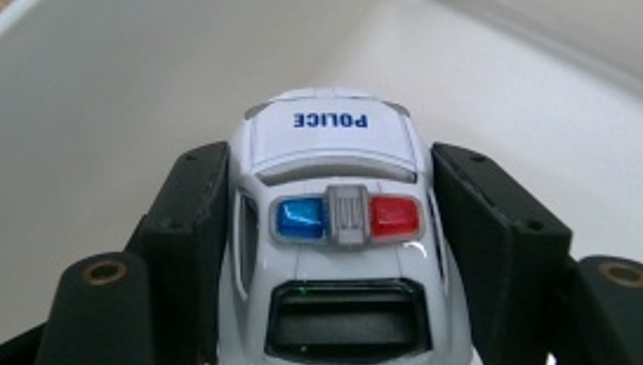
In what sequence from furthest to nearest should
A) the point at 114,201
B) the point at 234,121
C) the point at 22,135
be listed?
the point at 234,121 → the point at 114,201 → the point at 22,135

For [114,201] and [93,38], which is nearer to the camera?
[93,38]

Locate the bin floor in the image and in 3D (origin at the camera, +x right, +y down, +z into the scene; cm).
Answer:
(611, 180), at (8.8, -0.1, 16.2)

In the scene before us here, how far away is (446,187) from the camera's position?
0.305ft

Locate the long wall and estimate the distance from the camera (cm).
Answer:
(1, 109), 8.3 cm

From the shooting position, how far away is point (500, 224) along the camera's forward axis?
0.076 meters

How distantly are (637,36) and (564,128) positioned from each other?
0.035 metres

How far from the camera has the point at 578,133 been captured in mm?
167

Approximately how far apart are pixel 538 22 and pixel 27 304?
17.1 centimetres

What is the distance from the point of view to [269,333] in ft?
0.252

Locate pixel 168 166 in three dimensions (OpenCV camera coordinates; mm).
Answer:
(-40, -4, 131)

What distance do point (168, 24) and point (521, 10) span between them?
126 millimetres

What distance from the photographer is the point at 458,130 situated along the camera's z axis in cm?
16.8

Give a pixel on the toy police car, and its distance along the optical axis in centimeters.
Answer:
(335,250), 8.1 centimeters

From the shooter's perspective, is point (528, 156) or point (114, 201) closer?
point (114, 201)

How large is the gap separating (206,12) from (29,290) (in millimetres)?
74

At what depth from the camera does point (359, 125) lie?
0.091m

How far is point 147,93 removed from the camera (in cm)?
10.9

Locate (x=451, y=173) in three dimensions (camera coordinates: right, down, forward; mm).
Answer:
(23, -2, 92)

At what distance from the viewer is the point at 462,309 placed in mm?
85
